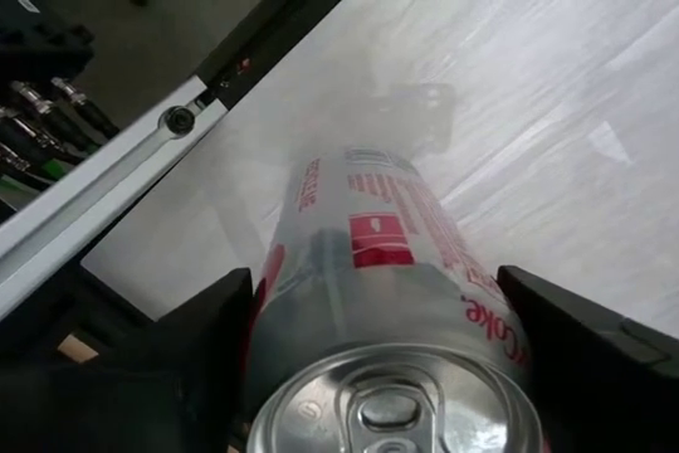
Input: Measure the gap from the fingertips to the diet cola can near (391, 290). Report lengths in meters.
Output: 0.034 m.
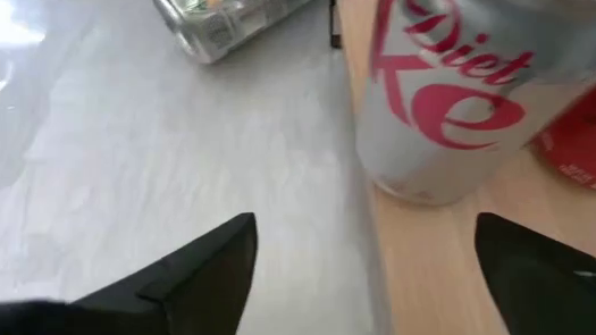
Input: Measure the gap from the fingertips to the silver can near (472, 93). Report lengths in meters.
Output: 0.049 m.
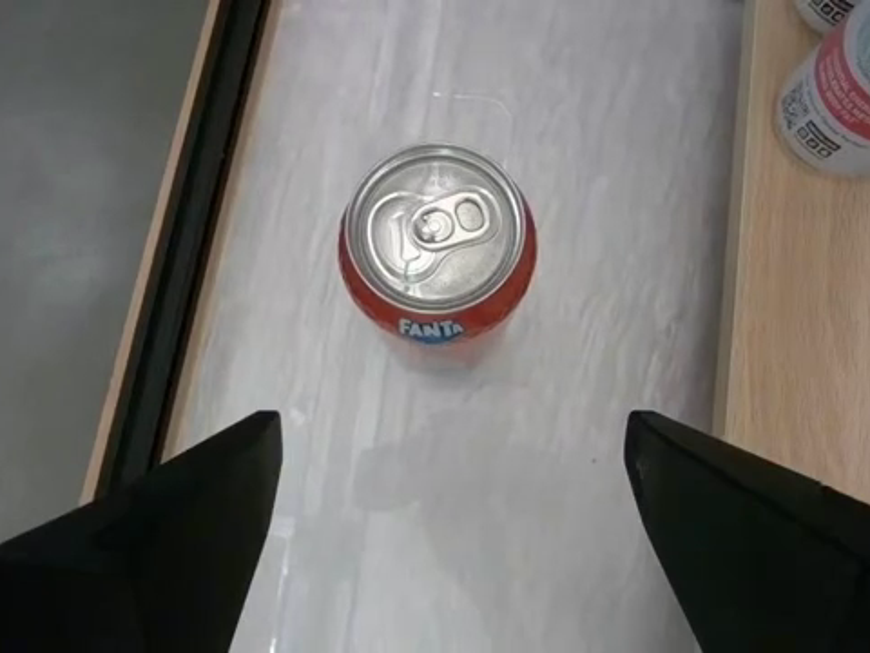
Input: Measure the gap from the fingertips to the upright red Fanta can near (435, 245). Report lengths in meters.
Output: 0.080 m.
